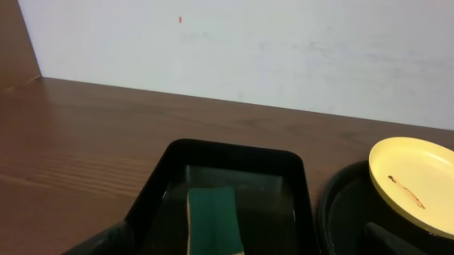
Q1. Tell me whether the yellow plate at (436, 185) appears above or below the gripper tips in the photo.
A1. above

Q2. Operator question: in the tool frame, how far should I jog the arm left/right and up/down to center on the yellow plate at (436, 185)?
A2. right: 283 mm, then down: 152 mm

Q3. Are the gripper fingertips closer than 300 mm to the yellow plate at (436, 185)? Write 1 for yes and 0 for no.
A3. 0

